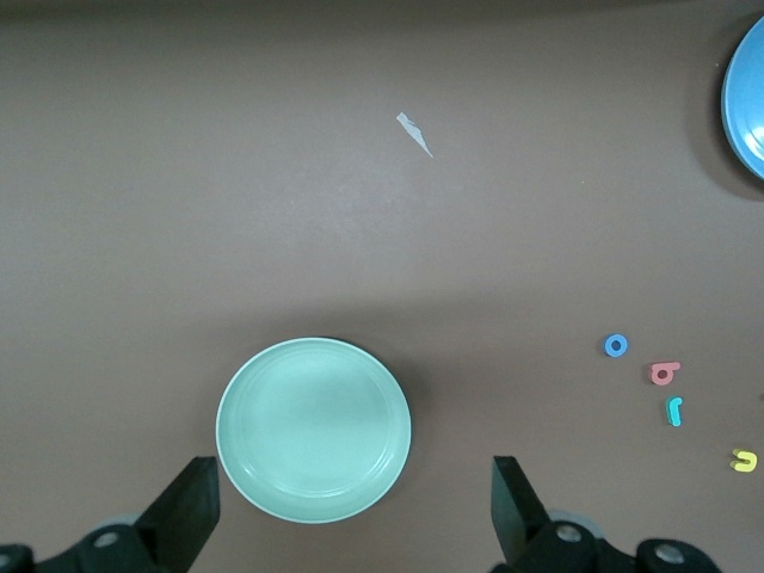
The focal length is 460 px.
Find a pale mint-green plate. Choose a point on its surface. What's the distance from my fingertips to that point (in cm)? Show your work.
Where the fingertips would meet: pixel (356, 466), depth ≈ 16.4 cm
Pale mint-green plate: pixel (314, 426), depth ≈ 49.2 cm
Ahead = object depth − fingertip depth = 49.2 − 16.4 = 32.8 cm
Right of the fingertips ≈ -6.5 cm
Down from the fingertips ≈ 8.2 cm
Total distance = √(ahead² + right² + down²) = √(32.8² + (-6.5)² + 8.2²) = 34.4 cm
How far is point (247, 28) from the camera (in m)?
0.455
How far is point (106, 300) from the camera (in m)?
0.475
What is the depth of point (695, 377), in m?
0.509
